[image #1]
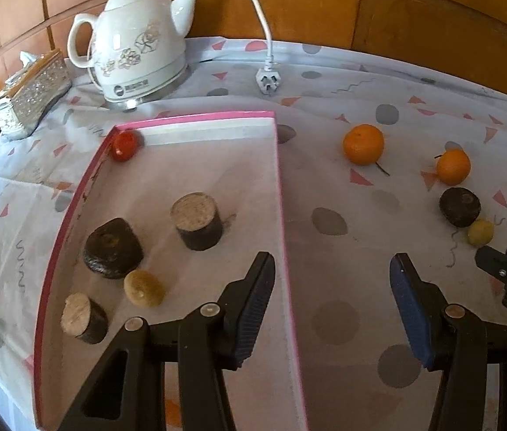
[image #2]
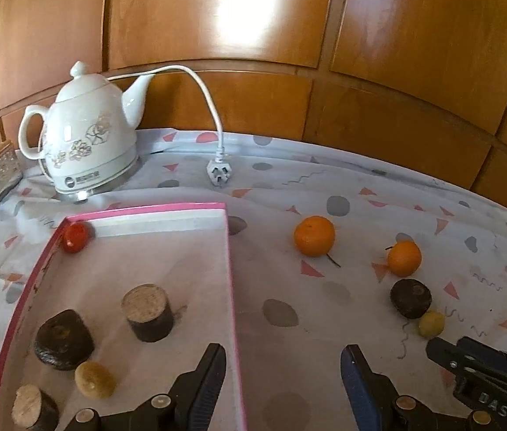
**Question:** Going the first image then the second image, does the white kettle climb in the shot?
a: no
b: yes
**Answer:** a

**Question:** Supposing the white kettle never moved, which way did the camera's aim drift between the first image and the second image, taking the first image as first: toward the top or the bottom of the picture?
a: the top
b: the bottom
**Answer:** a

